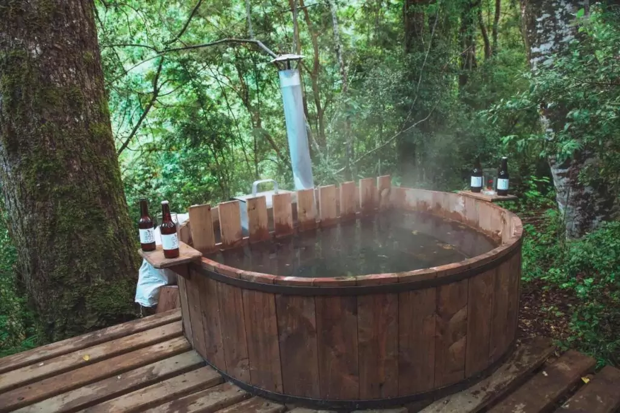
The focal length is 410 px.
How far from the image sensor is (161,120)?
20.9 ft

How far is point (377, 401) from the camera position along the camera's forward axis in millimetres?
2088

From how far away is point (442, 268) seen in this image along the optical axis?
6.57 feet

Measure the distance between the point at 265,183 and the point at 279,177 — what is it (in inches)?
11.6

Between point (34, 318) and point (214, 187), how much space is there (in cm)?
380

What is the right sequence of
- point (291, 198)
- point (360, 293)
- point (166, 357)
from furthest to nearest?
point (291, 198) > point (166, 357) > point (360, 293)

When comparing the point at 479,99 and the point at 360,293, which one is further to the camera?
the point at 479,99

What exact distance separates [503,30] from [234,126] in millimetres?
5894

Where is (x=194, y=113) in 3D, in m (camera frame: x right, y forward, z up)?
(-1.71, 6.12, 1.38)

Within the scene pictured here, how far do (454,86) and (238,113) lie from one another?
3579 mm

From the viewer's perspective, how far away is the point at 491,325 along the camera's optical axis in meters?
2.27

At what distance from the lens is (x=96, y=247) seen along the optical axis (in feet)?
9.80

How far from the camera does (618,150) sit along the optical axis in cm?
274

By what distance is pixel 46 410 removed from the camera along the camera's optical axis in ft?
6.96

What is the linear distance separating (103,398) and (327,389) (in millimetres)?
1196

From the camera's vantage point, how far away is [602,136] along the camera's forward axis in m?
2.43

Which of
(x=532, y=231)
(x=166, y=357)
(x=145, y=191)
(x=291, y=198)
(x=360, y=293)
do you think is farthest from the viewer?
(x=145, y=191)

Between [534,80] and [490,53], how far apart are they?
20.9 feet

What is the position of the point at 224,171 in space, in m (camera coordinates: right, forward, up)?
(-1.40, 6.75, 0.58)

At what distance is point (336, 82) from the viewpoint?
6984 millimetres

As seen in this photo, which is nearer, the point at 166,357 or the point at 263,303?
the point at 263,303

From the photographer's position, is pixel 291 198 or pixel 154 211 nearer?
pixel 291 198

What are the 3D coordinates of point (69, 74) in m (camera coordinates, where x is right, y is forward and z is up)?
(-1.68, 2.89, 0.92)
